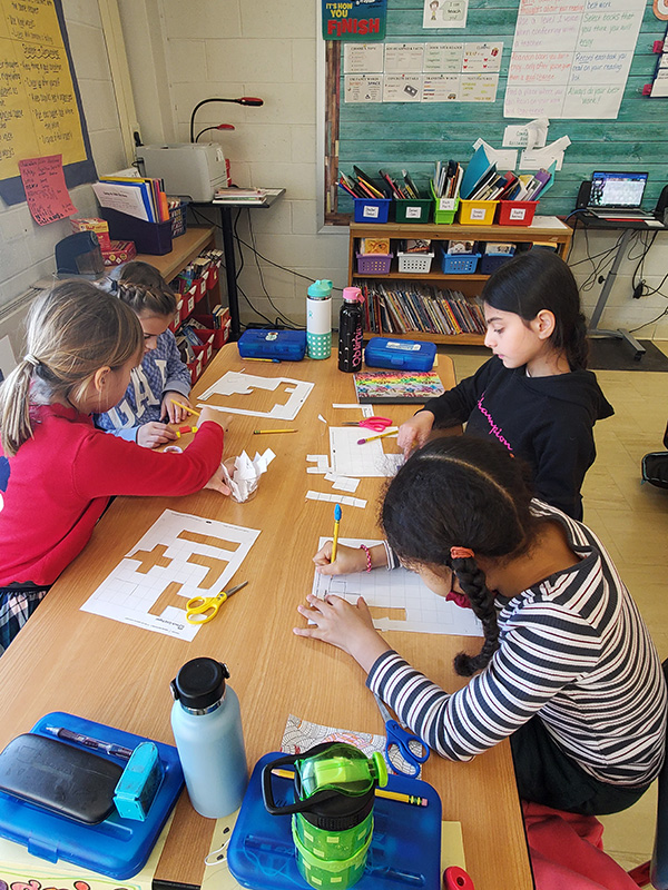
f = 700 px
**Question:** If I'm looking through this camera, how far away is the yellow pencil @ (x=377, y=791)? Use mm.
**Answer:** 739 mm

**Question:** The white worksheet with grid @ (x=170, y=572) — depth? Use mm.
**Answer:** 1043 mm

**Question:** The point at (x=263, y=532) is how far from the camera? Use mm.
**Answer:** 1130 mm

